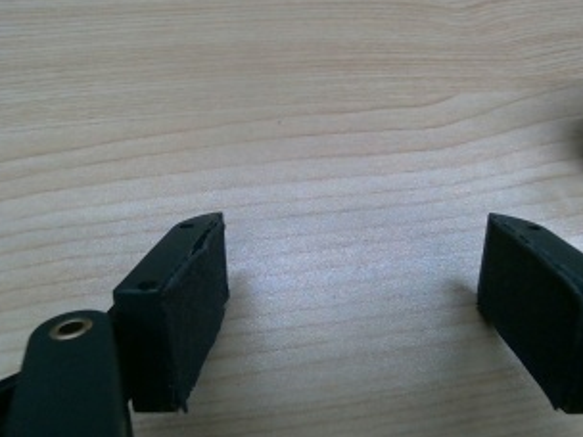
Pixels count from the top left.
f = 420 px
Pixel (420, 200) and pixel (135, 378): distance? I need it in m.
They're about 0.087 m apart.
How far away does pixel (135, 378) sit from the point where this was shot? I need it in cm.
6.8 cm.
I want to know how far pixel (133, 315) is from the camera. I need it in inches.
Looks like 2.5 in.
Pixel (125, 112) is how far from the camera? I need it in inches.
5.6 in.
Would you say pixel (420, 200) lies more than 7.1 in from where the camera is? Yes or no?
No
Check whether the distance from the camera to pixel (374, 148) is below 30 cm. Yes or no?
Yes
